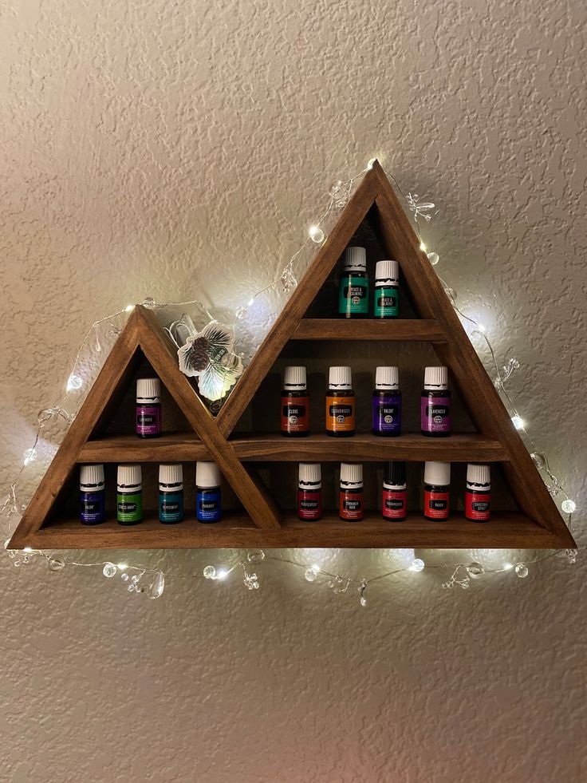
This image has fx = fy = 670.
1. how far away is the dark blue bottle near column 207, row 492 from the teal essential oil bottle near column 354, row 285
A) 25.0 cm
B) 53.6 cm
A
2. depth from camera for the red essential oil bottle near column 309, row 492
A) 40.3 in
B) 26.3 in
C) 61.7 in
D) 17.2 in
B
